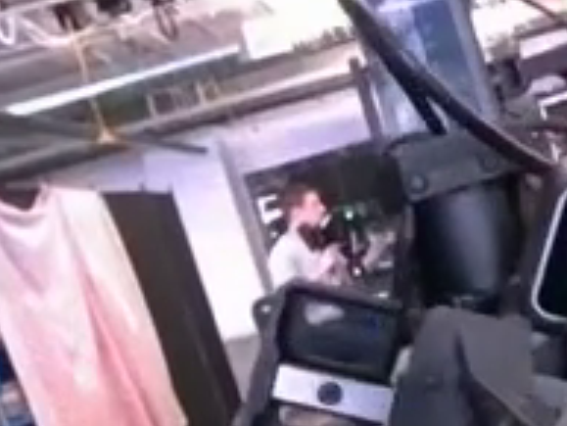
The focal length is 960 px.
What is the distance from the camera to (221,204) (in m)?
5.182

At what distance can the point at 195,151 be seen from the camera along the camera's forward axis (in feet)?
17.041

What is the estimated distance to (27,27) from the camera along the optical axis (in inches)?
205.17

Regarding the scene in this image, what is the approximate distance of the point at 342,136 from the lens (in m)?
5.051

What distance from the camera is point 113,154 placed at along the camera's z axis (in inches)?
206.58

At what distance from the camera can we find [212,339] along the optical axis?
5331mm

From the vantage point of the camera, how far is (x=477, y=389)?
0.221 m
